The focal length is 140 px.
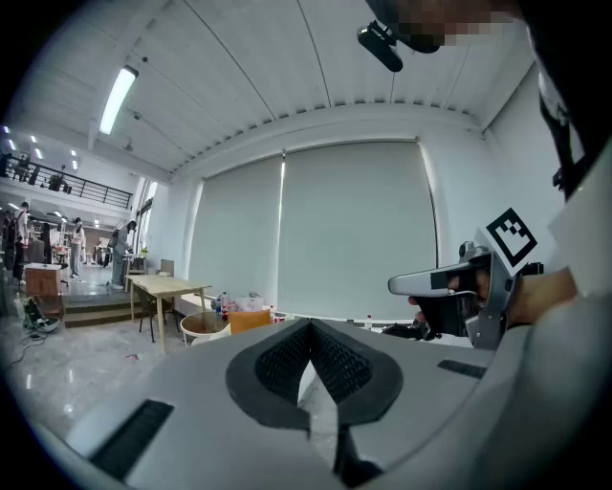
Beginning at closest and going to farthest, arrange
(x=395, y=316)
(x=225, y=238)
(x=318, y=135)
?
(x=395, y=316)
(x=318, y=135)
(x=225, y=238)

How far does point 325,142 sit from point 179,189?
2.968 m

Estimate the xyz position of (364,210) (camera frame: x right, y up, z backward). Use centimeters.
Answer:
(61.5, 39.3, -147.4)

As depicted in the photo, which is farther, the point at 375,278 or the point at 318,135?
the point at 318,135

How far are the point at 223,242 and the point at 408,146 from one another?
285.9 cm

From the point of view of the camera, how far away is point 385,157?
4.739 ft

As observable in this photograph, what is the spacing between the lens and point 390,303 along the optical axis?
4.318ft

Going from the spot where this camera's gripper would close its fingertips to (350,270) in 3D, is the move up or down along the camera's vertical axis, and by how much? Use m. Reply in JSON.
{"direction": "down", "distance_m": 0.197}

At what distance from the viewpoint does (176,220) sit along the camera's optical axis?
2175mm

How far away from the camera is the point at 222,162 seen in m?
2.001

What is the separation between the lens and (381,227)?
55.60 inches

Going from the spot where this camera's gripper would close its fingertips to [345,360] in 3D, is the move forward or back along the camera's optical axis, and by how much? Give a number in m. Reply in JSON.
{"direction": "back", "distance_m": 0.041}

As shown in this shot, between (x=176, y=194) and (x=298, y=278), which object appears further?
(x=176, y=194)

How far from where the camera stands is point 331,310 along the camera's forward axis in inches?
58.21

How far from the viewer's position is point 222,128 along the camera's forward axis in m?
1.578

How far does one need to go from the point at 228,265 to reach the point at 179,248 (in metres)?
1.155

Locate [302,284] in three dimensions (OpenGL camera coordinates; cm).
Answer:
(-5.8, -43.2, -159.3)

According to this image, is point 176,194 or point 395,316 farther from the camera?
point 176,194

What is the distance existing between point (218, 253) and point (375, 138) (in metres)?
2.691

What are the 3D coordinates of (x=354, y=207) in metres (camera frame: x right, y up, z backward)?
(0.507, 0.429, -1.506)

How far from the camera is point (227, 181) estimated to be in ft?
6.904

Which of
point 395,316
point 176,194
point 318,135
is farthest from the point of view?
point 176,194

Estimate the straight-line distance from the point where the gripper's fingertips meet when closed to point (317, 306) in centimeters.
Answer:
154.3

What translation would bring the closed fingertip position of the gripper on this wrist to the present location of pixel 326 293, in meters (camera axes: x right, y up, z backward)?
(0.194, -0.455, -1.401)

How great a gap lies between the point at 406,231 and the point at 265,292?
1780mm

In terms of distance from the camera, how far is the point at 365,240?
1446 millimetres

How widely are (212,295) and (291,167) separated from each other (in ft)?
7.391
